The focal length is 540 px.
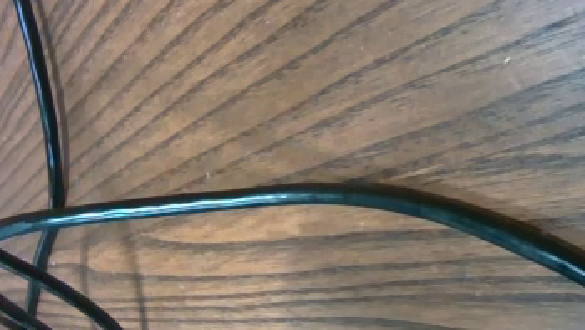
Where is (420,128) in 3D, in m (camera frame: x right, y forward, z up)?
(0.026, 0.106, 0.007)

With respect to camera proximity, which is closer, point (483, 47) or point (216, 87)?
point (483, 47)

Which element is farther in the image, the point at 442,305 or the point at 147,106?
the point at 147,106

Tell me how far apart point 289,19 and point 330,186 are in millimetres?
38

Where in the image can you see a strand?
(333,200)

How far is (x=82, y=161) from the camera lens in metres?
0.209

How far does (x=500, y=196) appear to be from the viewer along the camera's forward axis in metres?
0.097

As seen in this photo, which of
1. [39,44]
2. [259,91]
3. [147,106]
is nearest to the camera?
[259,91]

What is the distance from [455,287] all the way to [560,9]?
0.057 meters

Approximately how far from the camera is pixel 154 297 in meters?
0.199

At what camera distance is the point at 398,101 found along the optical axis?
0.354ft

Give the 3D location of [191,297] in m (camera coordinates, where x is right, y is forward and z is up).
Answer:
(-0.033, 0.182, -0.044)

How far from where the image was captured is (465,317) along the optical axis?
10.9 centimetres

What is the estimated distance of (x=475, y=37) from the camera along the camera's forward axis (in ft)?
0.308

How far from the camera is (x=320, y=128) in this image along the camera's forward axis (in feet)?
0.408

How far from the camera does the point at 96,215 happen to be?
0.185m

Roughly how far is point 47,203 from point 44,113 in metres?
0.049

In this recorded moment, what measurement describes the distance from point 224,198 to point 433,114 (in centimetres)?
6.9
